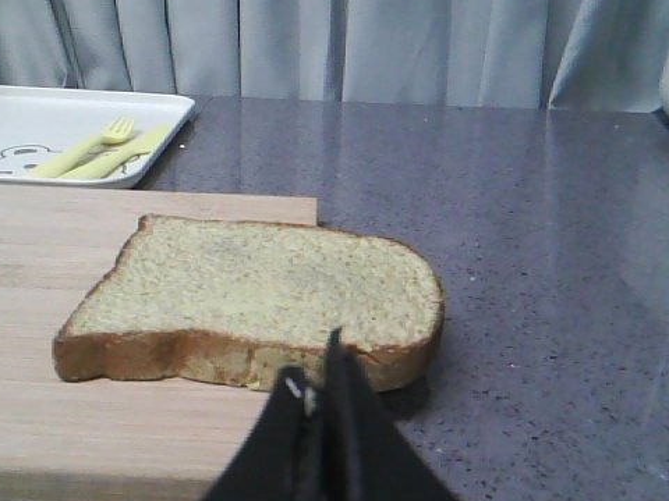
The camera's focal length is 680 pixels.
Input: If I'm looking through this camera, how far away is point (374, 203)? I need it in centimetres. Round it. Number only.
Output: 48
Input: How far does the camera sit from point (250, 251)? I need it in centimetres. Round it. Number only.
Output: 31
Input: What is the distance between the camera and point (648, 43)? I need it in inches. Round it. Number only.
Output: 29
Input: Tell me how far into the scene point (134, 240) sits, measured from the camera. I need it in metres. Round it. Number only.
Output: 0.32
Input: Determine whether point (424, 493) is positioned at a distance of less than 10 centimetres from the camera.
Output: Yes
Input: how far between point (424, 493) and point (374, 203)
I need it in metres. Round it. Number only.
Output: 0.40
